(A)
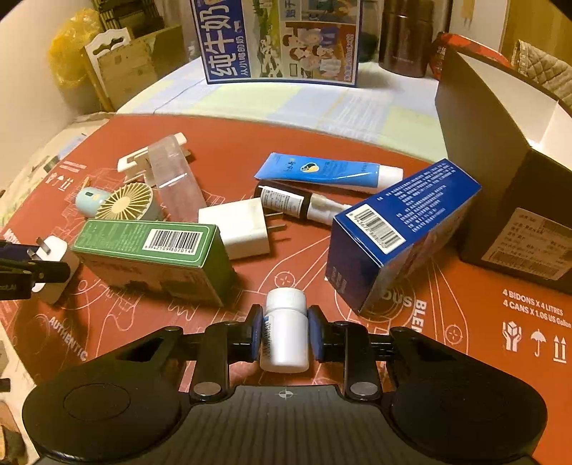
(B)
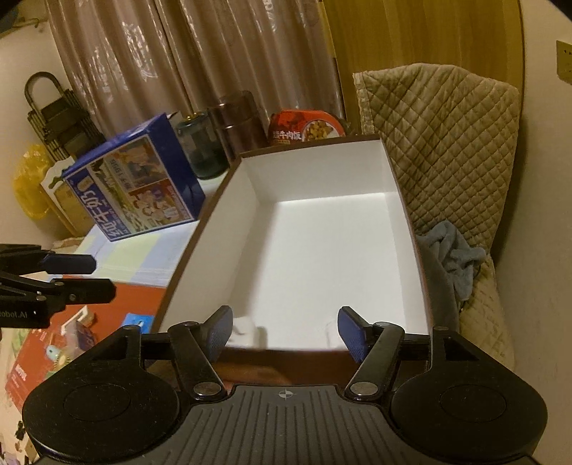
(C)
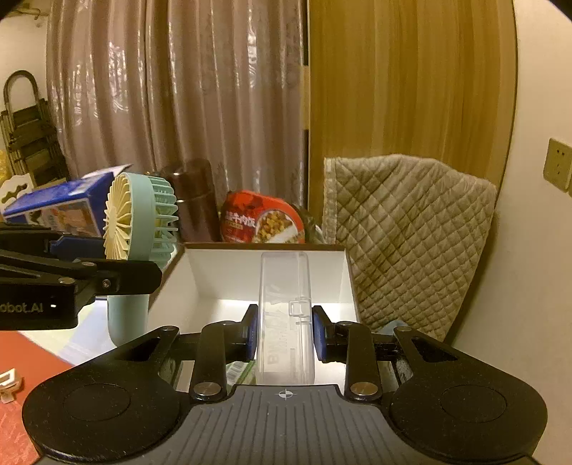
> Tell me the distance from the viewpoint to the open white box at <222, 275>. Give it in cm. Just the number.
42
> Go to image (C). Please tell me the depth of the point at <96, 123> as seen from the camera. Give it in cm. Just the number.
127
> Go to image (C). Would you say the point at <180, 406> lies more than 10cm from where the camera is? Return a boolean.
False
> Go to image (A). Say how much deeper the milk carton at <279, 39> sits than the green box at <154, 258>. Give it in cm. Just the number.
20
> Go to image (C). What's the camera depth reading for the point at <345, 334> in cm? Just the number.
10
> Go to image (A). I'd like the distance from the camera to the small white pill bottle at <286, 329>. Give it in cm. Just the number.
12
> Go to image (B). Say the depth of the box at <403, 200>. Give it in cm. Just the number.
27
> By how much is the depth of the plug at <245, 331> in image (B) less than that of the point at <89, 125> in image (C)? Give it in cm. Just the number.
95
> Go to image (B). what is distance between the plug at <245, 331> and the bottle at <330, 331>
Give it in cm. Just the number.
11
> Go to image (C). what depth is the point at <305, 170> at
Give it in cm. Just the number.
135
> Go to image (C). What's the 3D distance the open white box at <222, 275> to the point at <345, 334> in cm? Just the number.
34
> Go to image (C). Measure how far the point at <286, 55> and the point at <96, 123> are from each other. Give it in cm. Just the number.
125
